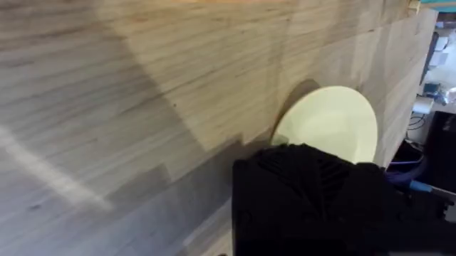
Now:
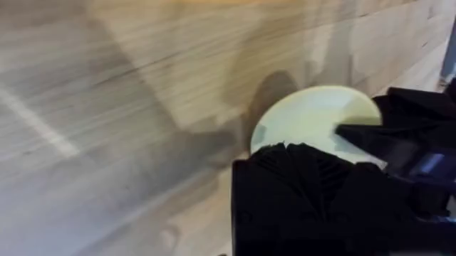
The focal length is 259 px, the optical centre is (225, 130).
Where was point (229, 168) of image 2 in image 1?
hidden
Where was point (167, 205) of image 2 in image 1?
[190, 246]
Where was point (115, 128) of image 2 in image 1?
[143, 163]
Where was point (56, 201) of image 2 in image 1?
out of view
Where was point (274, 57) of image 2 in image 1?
[300, 73]
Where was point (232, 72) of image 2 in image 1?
[262, 91]
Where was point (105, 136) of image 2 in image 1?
[131, 174]
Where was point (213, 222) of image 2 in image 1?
out of view
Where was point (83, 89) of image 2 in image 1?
[110, 118]
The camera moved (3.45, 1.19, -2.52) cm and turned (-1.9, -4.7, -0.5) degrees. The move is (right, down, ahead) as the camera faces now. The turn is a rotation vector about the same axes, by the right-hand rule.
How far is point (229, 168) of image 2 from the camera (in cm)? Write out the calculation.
Same point in image 1: hidden, so can't triangulate
Depth by eye: about 22.8 cm
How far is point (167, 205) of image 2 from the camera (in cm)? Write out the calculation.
Same point in image 1: (190, 246)
Lens distortion: small
Corrected for the turn = (190, 246) rotated by (1.9, 4.7, 0.5) degrees = (211, 235)
Parallax in x = 211 - 167 = 44 px
Pixels from centre = 211 - 225 = -14 px
Depth = (focal length * move right - pixels from centre * move ahead) / parallax = (259 * 3.45 - (-14) * (-2.52)) / 44 = (893.55 - 35.28) / 44 = 858.27 / 44 = 19.5 cm
